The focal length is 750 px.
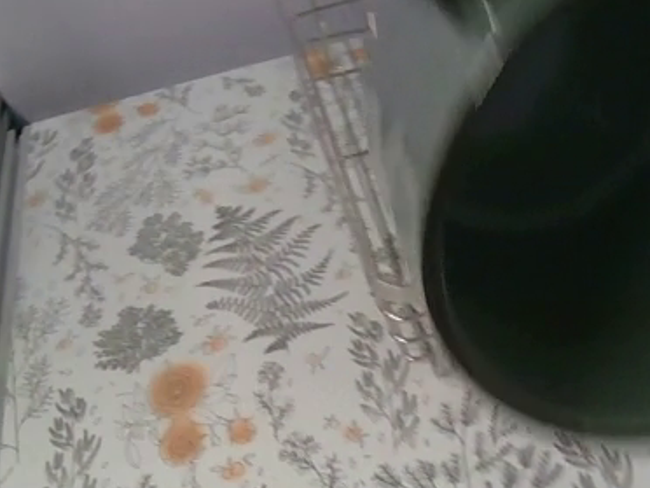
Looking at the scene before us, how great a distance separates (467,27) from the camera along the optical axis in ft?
0.345

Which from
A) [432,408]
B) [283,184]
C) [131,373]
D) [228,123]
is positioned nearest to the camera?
[432,408]

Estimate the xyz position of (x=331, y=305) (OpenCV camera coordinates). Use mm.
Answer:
(5, 43, 516)

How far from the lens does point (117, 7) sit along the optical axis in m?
0.739

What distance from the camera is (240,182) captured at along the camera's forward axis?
620mm

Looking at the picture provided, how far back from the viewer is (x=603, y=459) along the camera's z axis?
408 millimetres

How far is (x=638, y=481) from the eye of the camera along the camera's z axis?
0.395 meters

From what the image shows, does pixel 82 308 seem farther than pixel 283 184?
No

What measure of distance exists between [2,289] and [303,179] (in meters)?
0.249

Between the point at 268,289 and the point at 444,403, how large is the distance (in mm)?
156

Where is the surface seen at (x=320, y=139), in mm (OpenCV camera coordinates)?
(-3, -86, 636)

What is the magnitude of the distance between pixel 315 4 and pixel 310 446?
0.471 m

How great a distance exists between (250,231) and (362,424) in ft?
0.633

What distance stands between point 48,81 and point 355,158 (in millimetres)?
361

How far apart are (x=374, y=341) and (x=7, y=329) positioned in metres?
0.274

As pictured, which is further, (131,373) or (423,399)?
(131,373)

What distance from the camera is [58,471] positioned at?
46.2 centimetres

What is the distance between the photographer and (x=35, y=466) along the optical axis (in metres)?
0.468

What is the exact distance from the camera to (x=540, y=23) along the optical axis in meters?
0.097

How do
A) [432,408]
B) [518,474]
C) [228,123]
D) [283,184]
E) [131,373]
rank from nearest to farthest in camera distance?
1. [518,474]
2. [432,408]
3. [131,373]
4. [283,184]
5. [228,123]

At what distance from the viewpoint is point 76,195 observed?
647mm

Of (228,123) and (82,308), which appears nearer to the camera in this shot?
(82,308)

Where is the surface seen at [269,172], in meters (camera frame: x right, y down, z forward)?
(-0.044, -0.057, 0.623)
